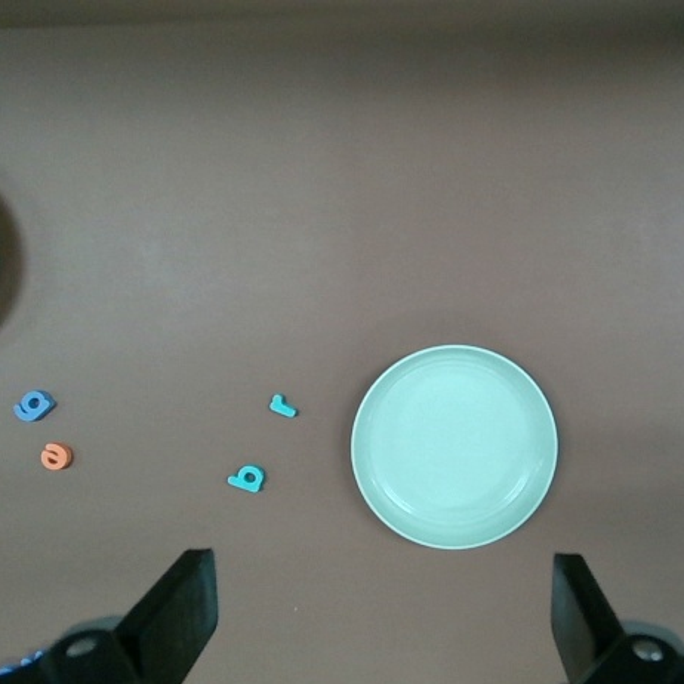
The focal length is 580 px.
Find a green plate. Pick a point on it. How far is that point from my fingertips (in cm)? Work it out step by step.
Where the fingertips would meet: pixel (389, 566), depth ≈ 16.4 cm
Green plate: pixel (455, 437), depth ≈ 57.1 cm
Ahead = object depth - fingertip depth = 57.1 - 16.4 = 40.7 cm
Right of the fingertips ≈ 3.9 cm
Down from the fingertips ≈ 2.0 cm
Distance = √(ahead² + right² + down²) = √(40.7² + 3.9² + 2.0²) = 40.9 cm
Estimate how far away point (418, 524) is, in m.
0.565
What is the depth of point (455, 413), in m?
0.570
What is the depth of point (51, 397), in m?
0.565
